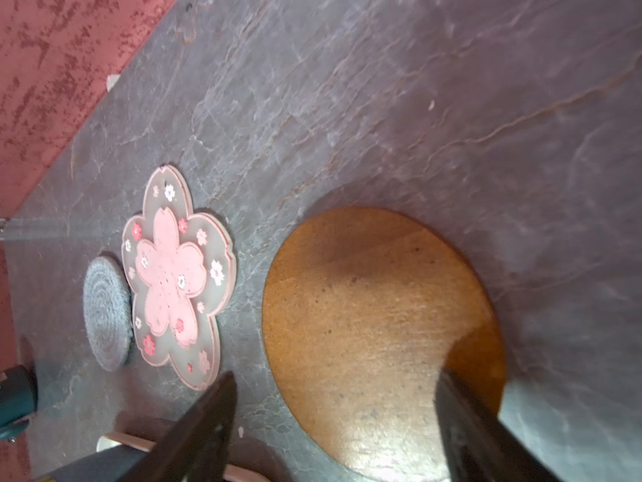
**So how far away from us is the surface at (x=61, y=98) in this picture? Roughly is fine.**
Approximately 304 millimeters

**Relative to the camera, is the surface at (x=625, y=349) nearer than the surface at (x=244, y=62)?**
Yes

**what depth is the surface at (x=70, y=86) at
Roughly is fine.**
Approximately 290 millimeters

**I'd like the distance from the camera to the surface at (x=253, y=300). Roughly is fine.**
Approximately 165 millimeters

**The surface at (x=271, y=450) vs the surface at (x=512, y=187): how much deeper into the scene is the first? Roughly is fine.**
Approximately 77 millimeters

